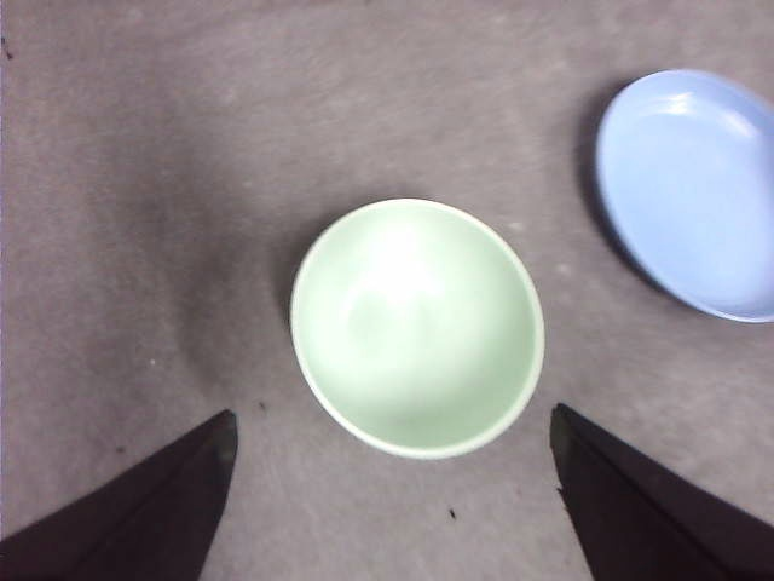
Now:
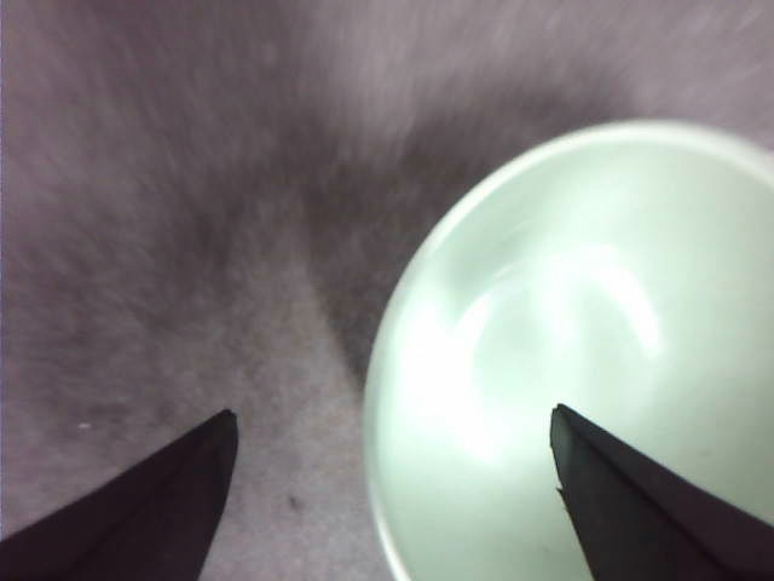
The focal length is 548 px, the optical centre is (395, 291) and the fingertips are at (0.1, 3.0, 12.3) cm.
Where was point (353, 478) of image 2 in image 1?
[294, 394]
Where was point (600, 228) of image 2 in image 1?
[410, 254]
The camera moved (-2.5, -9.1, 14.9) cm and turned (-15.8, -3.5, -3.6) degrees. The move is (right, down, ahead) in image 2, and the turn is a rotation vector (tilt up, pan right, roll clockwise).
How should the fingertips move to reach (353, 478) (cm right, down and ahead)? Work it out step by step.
Match in image 1: (294, 394)
Lens distortion: small
Without the rotation = (294, 394) rotated by (15.8, 3.5, 3.6) degrees = (328, 236)
Parallax in y = 236 - 478 = -242 px
Pixels from centre = 236 - 291 = -55 px
Depth = (focal length · move down - pixels from centre · move ahead) / parallax = (548 · (-9.1) - (-55) · 14.9) / (-242) = (-4986.8 - (-819.5)) / (-242) = -4167.3 / (-242) = 17.2 cm
Right of the camera = (x - centre x) · depth / focal length = (353 - 395) · 17.2 / 548 = -1.3 cm
Down from the camera = (y - centre y) · depth / focal length = (478 - 291) · 17.2 / 548 = 5.9 cm
Offset = (right, down, depth) - fingertips = (-1.3, 5.9, 17.2) - (0.1, 3.0, 12.3) = (-1.4, 2.9, 4.9) cm
Between the fingers? no
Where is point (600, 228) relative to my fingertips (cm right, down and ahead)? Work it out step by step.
Match in image 1: (410, 254)
Lens distortion: small
Without the rotation = (410, 254) rotated by (15.8, 3.5, 3.6) degrees = (453, 97)
Parallax in x = 453 - 600 = -147 px
Pixels from centre = 453 - 395 = 58 px
Depth = (focal length · move right - pixels from centre · move ahead) / parallax = (548 · (-2.5) - 58 · 14.9) / (-147) = (-1370 - 864.2) / (-147) = -2234.2 / (-147) = 15.2 cm
Right of the camera = (x - centre x) · depth / focal length = (600 - 395) · 15.2 / 548 = 5.7 cm
Down from the camera = (y - centre y) · depth / focal length = (228 - 291) · 15.2 / 548 = -1.7 cm
Offset = (right, down, depth) - fingertips = (5.7, -1.7, 15.2) - (0.1, 3.0, 12.3) = (5.6, -4.7, 2.9) cm
Between the fingers? no
